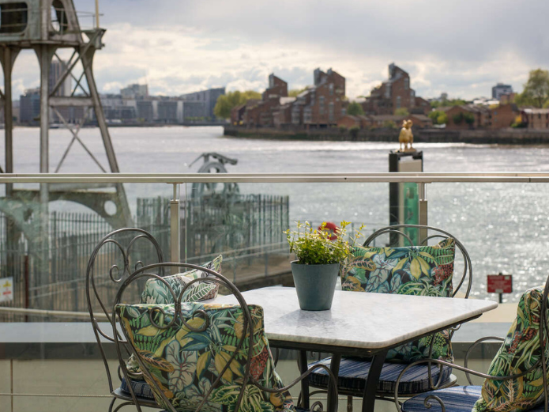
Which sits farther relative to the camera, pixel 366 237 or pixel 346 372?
pixel 366 237

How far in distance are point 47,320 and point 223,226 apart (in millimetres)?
1019

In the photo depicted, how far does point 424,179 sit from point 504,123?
1748 centimetres

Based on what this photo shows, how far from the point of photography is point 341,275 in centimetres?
330

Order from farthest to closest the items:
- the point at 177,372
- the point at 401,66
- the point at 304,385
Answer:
1. the point at 401,66
2. the point at 304,385
3. the point at 177,372

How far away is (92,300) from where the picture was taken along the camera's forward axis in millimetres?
4469

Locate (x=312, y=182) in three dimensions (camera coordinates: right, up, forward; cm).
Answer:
(18, 11, 388)

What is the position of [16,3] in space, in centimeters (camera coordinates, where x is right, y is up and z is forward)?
(-719, 563, 2246)

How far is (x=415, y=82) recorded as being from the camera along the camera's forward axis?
4618cm

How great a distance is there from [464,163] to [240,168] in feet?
44.4

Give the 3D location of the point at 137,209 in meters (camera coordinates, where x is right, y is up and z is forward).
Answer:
(-0.71, -0.02, 4.19)

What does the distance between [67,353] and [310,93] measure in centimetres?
2115

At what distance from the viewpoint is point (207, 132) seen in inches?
988

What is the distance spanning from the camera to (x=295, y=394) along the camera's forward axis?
377cm

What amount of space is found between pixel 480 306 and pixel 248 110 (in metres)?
25.6

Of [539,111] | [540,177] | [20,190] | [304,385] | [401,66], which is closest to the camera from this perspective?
[304,385]

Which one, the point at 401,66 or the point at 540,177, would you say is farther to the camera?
the point at 401,66

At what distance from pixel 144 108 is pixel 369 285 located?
24089 millimetres

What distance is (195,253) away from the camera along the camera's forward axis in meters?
3.93

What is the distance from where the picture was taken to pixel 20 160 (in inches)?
1426

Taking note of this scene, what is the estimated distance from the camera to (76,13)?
72.4 ft

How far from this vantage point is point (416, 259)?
325 cm

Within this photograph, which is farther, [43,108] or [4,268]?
[43,108]
